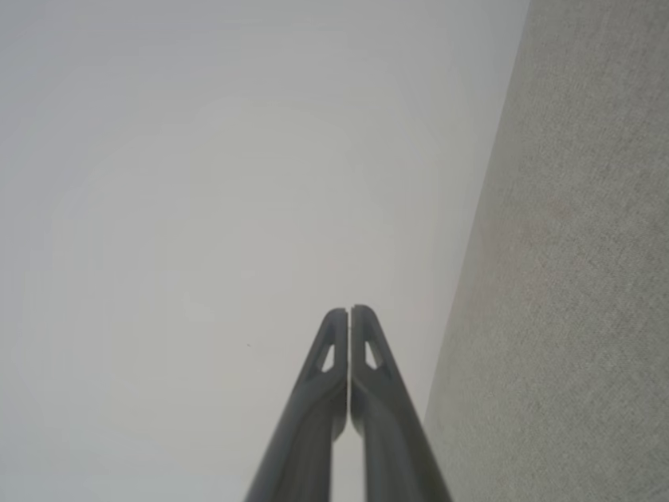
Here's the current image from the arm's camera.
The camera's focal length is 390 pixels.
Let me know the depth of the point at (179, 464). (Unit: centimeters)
It's roughly 71.8 cm from the lens.
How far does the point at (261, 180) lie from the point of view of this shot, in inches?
I'd estimate 20.1 in.
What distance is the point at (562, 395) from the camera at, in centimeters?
The camera is 22.2 cm from the point at (562, 395).
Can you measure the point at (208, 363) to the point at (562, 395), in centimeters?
Approximately 53.7 cm.
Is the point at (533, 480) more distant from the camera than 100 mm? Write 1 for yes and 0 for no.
1
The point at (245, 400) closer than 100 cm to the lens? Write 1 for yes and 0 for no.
1
